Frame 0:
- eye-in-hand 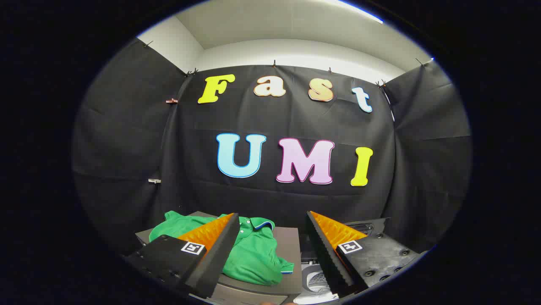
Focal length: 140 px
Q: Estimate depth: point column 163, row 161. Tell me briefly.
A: Around 33.6 inches.
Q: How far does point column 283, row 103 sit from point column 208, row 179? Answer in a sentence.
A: My estimate is 33.1 inches.
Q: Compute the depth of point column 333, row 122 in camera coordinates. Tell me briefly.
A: 36.0 inches, roughly.
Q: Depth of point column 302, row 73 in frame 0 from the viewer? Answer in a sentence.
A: I'd estimate 37.5 inches.
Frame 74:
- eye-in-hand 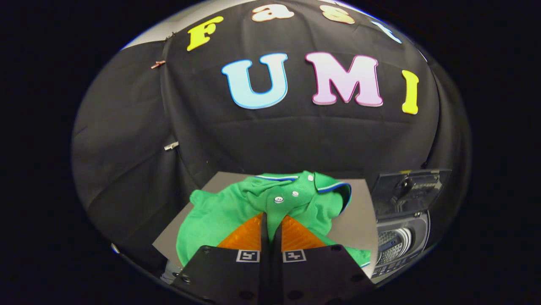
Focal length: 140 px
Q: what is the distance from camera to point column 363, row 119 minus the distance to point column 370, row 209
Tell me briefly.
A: 15.7 inches more distance.
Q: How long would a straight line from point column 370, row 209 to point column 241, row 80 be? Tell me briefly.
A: Roughly 31.9 inches in a straight line.
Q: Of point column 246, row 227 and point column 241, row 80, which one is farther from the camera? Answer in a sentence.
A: Point column 241, row 80 is farther.
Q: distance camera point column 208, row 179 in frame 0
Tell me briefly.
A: Looks like 35.4 inches.
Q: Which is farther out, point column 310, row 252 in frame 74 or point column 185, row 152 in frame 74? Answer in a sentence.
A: Point column 185, row 152 in frame 74 lies farther out.
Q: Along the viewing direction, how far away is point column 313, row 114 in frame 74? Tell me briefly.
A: 26.0 inches from the camera.
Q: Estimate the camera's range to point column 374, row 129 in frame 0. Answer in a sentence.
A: The camera is 35.7 inches from point column 374, row 129 in frame 0.
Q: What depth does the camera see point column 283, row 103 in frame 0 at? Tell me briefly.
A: Close to 36.6 inches.
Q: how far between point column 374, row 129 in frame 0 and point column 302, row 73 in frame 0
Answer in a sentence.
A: It's about 32.4 inches.
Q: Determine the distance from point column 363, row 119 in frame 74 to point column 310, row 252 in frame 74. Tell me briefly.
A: Looks like 30.8 inches.
